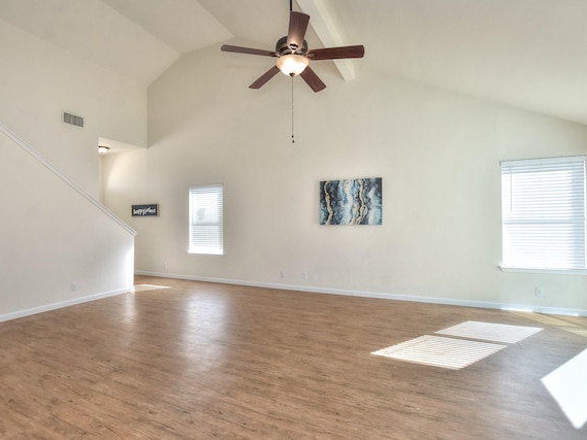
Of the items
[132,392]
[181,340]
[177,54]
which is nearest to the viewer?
[132,392]

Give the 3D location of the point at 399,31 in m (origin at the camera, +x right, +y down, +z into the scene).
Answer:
(1.25, -2.22, 3.85)

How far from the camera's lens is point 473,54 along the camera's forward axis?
369cm

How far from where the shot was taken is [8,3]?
5155mm

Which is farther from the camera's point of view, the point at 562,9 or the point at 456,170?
the point at 456,170

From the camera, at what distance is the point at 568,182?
442 cm

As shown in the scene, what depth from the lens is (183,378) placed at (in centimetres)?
264

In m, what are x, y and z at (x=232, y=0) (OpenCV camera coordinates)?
(-0.94, -3.39, 4.98)

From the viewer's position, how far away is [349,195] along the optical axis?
221 inches

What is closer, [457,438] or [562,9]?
[457,438]

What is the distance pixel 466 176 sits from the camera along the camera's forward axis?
4.89 meters

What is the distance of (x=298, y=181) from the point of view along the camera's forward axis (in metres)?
6.01

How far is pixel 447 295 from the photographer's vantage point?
16.5ft

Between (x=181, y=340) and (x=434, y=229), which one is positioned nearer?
(x=181, y=340)

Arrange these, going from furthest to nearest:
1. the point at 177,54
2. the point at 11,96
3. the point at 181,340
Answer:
1. the point at 177,54
2. the point at 11,96
3. the point at 181,340

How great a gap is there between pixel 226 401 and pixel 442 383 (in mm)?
1687

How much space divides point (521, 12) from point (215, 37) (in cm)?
561

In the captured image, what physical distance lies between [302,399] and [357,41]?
4.40 meters

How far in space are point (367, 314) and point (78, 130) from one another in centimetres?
644

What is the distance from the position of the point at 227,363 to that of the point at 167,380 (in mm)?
537

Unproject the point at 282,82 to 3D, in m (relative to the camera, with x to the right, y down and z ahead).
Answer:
(-0.22, -2.59, 6.12)

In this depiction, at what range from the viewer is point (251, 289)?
6.21m

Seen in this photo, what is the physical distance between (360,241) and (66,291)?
15.5ft
